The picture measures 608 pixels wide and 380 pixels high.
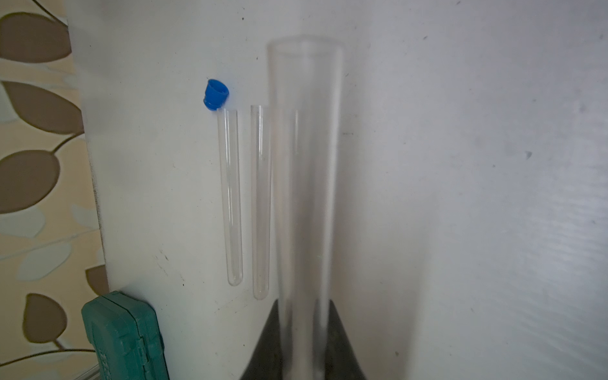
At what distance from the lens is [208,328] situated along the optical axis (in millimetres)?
258

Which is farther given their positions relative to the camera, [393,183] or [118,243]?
[118,243]

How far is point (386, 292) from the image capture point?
133 millimetres

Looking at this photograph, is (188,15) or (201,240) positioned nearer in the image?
(188,15)

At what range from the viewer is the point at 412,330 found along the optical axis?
0.420ft

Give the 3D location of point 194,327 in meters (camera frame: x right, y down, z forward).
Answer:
(-0.140, 0.164, 0.278)

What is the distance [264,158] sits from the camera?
165 mm

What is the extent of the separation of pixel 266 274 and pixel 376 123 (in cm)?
14.3

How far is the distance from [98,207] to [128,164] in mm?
195

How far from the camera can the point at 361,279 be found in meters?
0.141

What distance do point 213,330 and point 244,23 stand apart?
291 mm

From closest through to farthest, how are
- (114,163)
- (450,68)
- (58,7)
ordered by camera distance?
(450,68), (114,163), (58,7)

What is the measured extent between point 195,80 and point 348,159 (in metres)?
0.165

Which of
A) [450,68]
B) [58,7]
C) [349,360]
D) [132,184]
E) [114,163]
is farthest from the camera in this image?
[58,7]

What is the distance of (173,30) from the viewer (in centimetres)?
20.8

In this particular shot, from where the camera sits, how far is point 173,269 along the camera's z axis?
11.25 inches

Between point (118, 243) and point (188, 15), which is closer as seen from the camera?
point (188, 15)

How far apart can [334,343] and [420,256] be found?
0.076 metres

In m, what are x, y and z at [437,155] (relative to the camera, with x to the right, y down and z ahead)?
(0.066, -0.016, 0.107)

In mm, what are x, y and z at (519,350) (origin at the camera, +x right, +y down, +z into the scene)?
(102, 71, 102)

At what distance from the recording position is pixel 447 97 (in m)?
0.101

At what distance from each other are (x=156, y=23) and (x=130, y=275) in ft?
1.212

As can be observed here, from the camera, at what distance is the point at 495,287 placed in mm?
103
